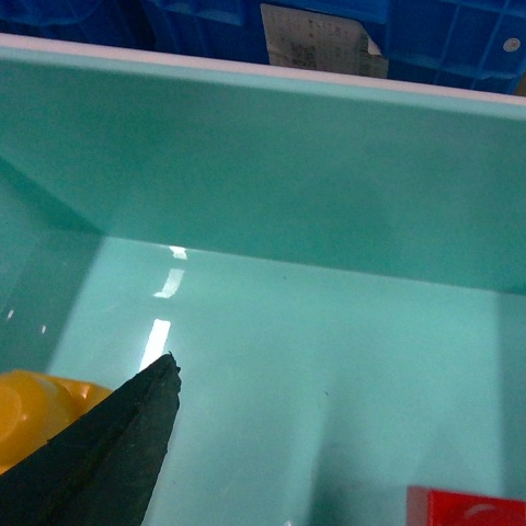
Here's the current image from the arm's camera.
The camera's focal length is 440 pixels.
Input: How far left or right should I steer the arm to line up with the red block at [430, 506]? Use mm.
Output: Looks like 24 mm right.
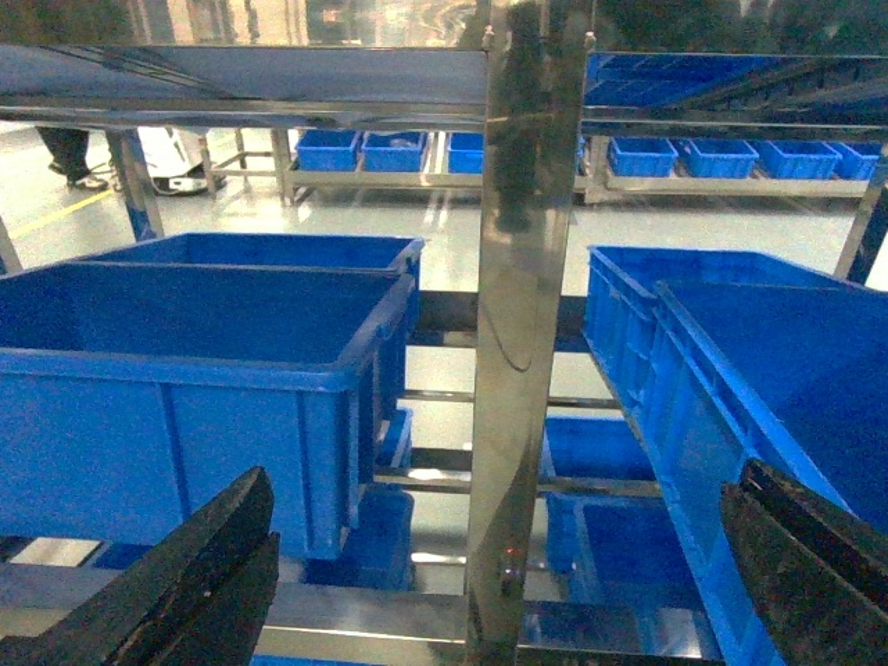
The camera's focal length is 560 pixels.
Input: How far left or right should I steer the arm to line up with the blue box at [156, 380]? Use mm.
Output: Looks like 214 mm left.
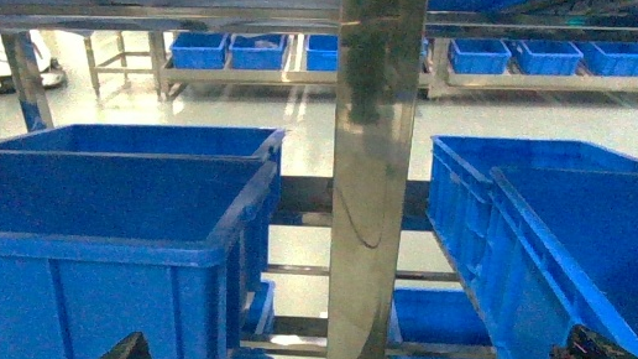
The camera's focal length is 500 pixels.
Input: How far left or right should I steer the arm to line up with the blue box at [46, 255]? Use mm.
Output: Looks like 213 mm left.
